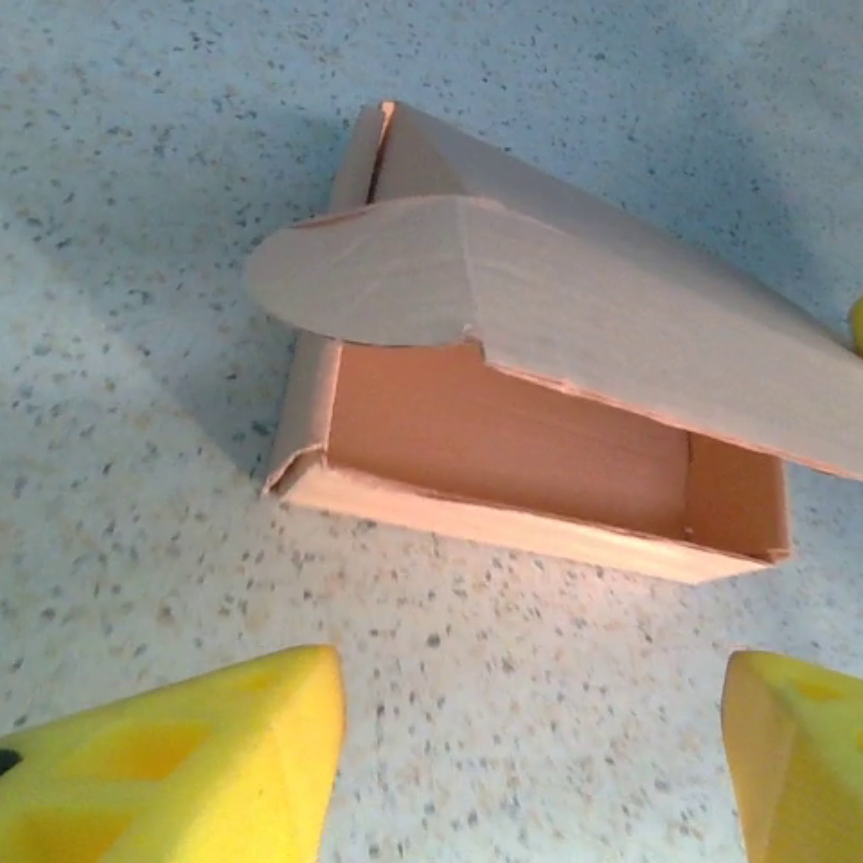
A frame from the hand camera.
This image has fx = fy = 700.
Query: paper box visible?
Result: Yes.
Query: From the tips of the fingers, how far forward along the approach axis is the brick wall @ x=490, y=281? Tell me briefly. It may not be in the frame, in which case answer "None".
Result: None
